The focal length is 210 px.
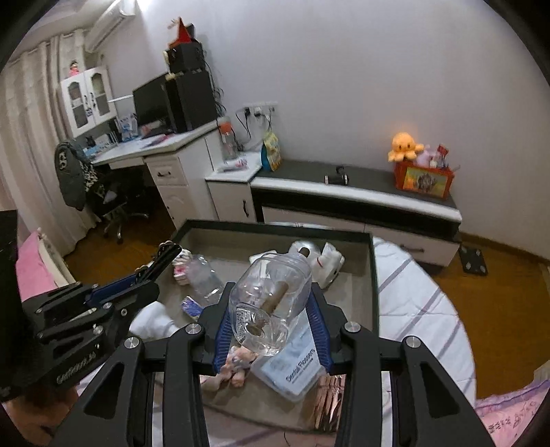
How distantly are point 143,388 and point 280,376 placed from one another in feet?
0.466

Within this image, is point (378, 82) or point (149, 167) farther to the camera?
point (149, 167)

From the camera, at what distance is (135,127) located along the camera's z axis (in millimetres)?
1573

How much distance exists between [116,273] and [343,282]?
1.677 m

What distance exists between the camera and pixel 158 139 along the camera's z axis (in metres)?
1.155

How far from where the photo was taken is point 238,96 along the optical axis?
115.2 cm

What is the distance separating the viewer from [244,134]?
1.317 metres

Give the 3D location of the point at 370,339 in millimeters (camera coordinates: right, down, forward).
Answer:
(38, 39, 68)

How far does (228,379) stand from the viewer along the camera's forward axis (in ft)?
0.602

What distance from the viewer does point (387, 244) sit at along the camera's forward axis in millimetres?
308

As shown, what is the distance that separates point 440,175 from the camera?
0.795m

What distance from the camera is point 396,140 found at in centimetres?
87.9

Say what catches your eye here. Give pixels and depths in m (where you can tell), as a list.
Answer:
- clear glass bottle (271, 306)
- box (374, 275): 0.210 m
- striped white cover (422, 309): 0.208 m

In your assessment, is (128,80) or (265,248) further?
(128,80)

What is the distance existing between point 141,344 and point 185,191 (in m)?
1.199

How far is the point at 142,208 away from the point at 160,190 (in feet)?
2.749

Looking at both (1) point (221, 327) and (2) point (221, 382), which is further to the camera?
(2) point (221, 382)

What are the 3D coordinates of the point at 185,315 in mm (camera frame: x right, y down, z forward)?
(-112, 105, 250)
